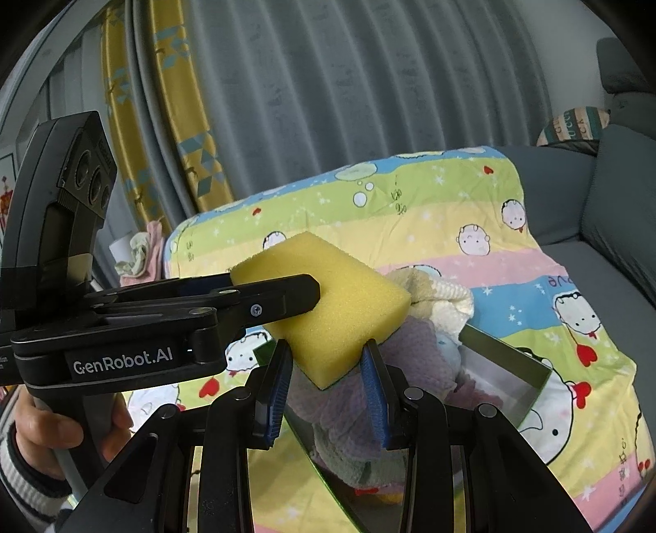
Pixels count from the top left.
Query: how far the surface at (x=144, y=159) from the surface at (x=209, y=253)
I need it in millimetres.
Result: ~811 millimetres
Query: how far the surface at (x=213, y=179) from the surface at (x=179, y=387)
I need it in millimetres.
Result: ~898 millimetres
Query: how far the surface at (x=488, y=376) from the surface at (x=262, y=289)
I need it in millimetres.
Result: ~252 millimetres
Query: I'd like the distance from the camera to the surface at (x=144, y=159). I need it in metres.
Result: I'd say 0.891 metres.
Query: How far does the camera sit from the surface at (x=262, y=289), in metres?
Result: The camera is 0.101 metres from the surface at (x=262, y=289).
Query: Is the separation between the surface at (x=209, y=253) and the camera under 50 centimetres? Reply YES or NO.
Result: NO
